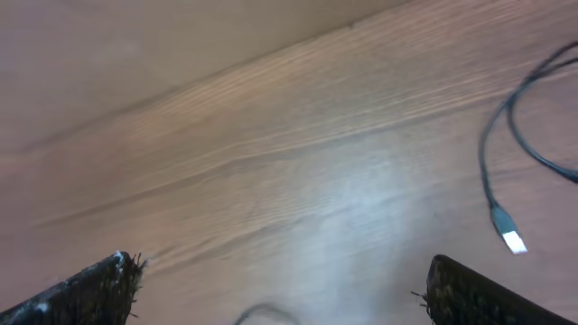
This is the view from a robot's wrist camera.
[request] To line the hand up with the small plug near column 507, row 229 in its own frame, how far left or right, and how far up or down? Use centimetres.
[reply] 23.1 to the right and 12.2 down
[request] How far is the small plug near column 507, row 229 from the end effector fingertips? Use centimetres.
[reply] 31.6
